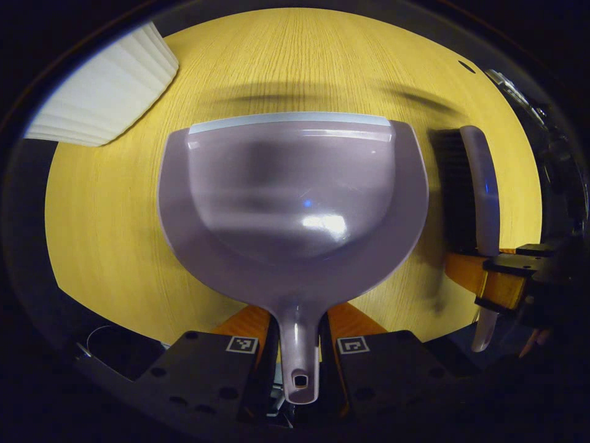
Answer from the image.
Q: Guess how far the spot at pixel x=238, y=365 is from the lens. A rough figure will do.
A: approx. 2 inches
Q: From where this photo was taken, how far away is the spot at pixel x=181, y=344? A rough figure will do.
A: approx. 2 inches
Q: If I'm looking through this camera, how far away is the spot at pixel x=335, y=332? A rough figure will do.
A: approx. 3 inches
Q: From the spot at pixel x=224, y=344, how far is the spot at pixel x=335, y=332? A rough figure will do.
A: approx. 2 inches
